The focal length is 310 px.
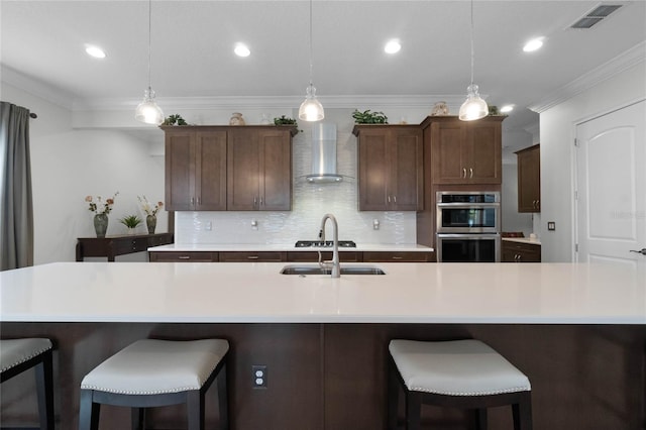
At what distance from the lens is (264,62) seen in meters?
3.11

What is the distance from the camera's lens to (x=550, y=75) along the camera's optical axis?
3.39 m

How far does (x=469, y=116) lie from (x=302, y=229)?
2.48 metres

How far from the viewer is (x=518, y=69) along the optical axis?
3.26 metres

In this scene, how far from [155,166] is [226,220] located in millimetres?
3102

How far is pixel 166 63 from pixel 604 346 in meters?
3.95

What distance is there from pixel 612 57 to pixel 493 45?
50.8 inches

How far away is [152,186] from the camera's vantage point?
6.06 meters

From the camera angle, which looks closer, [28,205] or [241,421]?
[241,421]

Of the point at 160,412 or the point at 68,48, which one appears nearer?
the point at 160,412

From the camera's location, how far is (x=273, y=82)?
11.7 ft

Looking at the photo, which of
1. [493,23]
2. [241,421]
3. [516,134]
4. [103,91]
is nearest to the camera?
[241,421]

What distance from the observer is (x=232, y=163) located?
12.3ft

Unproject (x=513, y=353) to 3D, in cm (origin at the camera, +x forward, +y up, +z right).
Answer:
(136, -62, 85)

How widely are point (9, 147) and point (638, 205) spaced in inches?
254

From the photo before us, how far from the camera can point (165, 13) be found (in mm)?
2385

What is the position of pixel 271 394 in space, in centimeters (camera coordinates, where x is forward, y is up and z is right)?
(137, -80, -23)

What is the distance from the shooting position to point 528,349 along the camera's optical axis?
1358 millimetres

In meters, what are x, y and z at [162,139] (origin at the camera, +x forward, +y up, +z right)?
(6.06, 1.49, -3.18)

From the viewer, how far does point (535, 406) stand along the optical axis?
137 centimetres

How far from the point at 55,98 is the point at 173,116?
157 cm

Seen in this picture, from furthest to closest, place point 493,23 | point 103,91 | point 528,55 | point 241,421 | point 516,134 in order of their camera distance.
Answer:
point 516,134
point 103,91
point 528,55
point 493,23
point 241,421

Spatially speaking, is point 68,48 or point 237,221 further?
point 237,221
